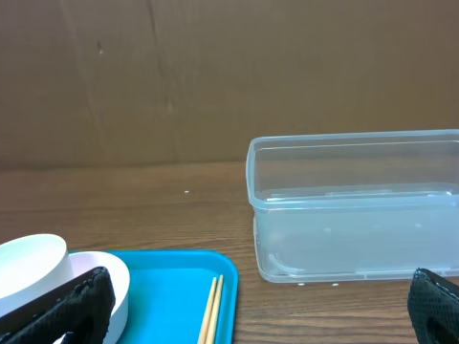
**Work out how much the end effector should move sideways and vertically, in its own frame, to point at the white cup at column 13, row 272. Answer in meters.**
0.192 to the left, 0.101 down

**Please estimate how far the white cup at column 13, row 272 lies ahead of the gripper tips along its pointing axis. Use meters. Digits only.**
0.112

